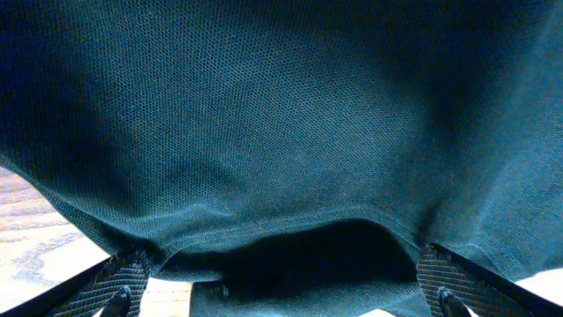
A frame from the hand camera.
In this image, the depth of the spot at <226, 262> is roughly 0.14 metres.
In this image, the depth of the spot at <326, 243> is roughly 0.13 metres.
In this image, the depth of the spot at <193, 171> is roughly 0.10 metres.
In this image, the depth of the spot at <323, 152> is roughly 0.10 metres.
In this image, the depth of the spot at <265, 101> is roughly 0.09 metres.
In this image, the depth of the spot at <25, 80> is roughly 0.08 metres.
